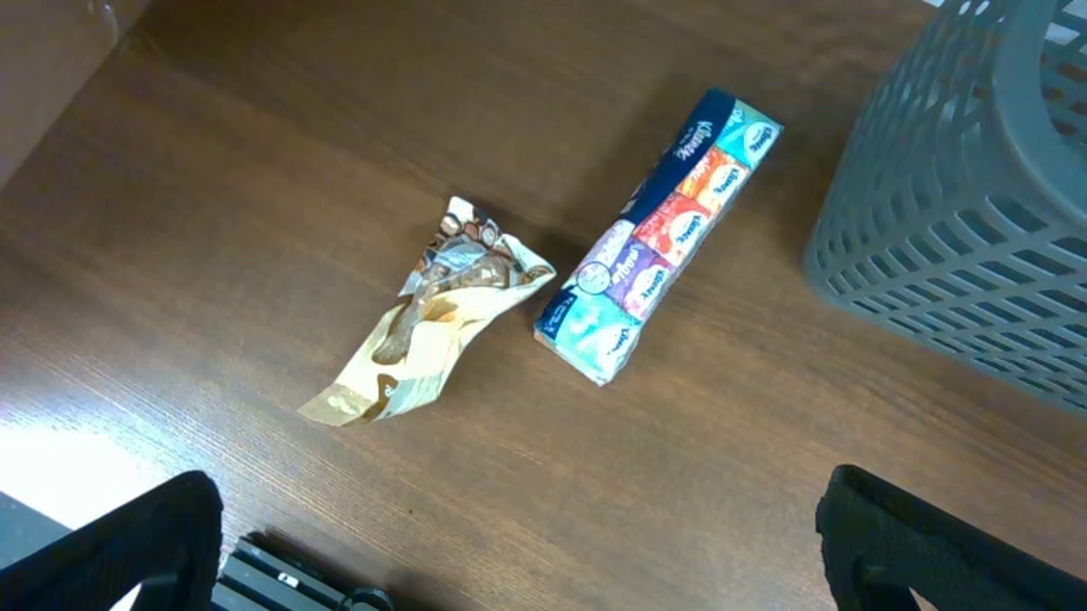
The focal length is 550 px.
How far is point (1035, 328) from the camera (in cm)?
33.5
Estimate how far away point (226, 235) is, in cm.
48.6
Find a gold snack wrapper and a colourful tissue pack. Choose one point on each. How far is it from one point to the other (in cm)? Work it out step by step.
Gold snack wrapper: at (478, 274), depth ≈ 43.2 cm
Colourful tissue pack: at (595, 316), depth ≈ 42.0 cm
Offset in the image plane ≈ 9.6 cm
Depth offset = 43.2 − 42.0 = 1.2 cm
Total distance = √(offset in the image plane² + depth offset²) = √(9.6² + 1.2²) = 9.7 cm
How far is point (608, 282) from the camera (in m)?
0.426
